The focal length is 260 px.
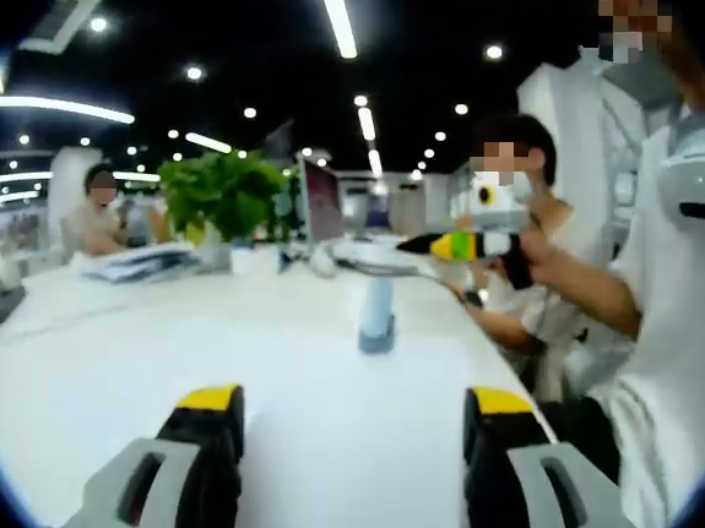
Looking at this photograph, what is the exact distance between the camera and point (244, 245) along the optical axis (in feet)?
1.628

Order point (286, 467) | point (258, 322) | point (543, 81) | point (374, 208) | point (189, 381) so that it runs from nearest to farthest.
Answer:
point (286, 467)
point (189, 381)
point (258, 322)
point (543, 81)
point (374, 208)

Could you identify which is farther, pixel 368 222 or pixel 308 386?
pixel 368 222

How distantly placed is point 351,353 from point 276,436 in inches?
4.24

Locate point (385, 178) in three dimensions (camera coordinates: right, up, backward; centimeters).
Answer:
(81.2, 214.7, -626.6)

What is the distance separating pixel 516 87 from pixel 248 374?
4120 mm

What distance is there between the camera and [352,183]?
606.4 cm

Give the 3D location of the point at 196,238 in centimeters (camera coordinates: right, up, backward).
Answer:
(-33.3, 5.7, -48.7)

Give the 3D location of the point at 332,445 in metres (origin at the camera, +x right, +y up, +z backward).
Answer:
(-0.011, -0.093, -0.111)

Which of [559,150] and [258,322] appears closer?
[258,322]

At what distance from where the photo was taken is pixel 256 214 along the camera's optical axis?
493 mm

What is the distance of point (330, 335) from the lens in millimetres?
247

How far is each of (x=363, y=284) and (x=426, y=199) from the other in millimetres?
6229

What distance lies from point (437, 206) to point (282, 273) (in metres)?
6.169

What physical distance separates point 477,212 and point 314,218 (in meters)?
0.402

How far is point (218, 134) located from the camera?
443.6 cm

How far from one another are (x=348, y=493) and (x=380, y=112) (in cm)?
481.7

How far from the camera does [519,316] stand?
0.522 meters

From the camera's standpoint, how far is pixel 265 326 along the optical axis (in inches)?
10.19

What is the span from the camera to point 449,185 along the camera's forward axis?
5.890 m

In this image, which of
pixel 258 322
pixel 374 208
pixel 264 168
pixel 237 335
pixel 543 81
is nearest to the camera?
pixel 237 335

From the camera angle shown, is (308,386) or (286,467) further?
(308,386)

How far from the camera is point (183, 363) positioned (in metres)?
0.169
